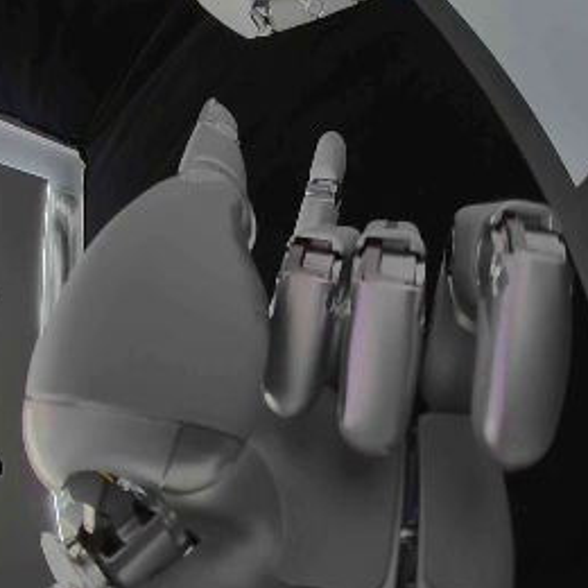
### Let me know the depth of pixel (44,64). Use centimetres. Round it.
approximately 89 centimetres

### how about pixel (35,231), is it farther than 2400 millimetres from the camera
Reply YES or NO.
NO

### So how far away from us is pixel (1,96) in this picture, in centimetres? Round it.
approximately 94 centimetres

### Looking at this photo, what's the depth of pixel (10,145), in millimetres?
approximately 1120 millimetres

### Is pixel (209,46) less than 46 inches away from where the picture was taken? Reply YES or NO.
YES

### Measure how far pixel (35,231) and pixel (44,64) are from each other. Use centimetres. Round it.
approximately 70 centimetres

